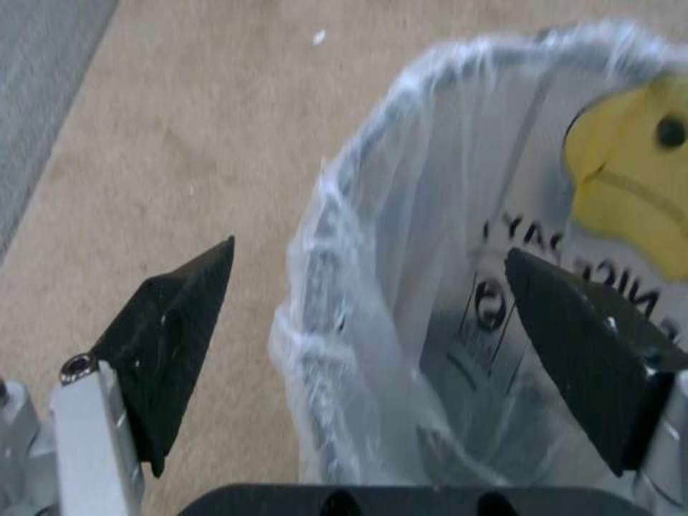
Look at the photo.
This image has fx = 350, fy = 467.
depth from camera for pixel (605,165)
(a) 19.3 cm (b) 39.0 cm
a

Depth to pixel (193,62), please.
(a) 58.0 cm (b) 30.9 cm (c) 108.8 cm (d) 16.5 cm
a

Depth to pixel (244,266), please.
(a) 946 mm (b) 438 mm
b

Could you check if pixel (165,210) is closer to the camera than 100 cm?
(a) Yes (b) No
a

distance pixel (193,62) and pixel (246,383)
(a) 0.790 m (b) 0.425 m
b

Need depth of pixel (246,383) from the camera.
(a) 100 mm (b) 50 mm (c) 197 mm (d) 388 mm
d

